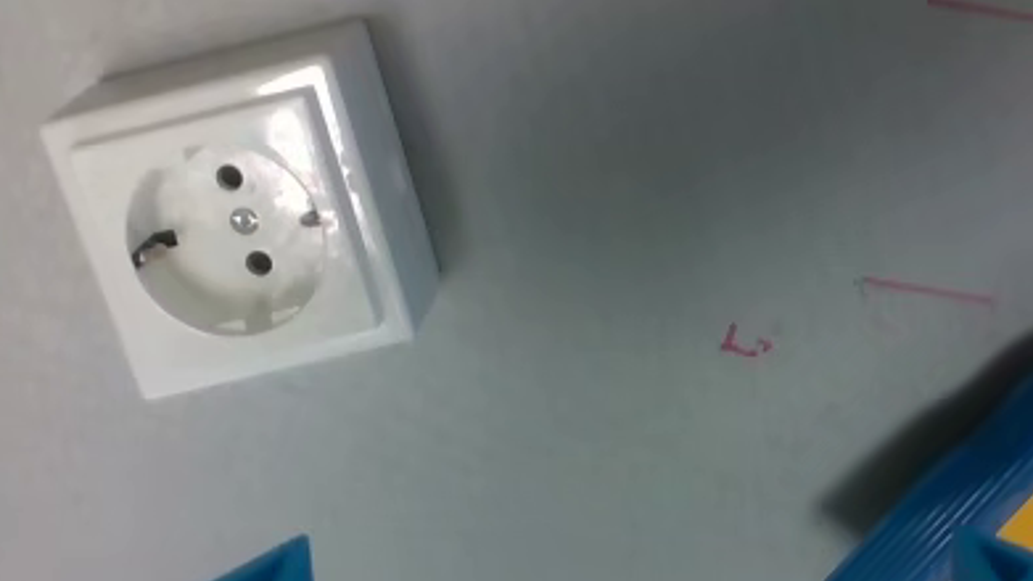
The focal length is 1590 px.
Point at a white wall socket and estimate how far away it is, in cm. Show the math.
Pixel: (236, 178)
Opposite edges: (85, 253), (408, 172)
Apparent span = √((408 - 85)² + (253 - 172)²) = 333 px
True span ≈ 7.1 cm
Depth = focal length · true span / apparent span = 1590 · 7.1 / 333 = 33.9 cm
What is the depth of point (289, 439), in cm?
39.9
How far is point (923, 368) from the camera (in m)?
0.390
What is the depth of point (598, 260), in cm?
37.9
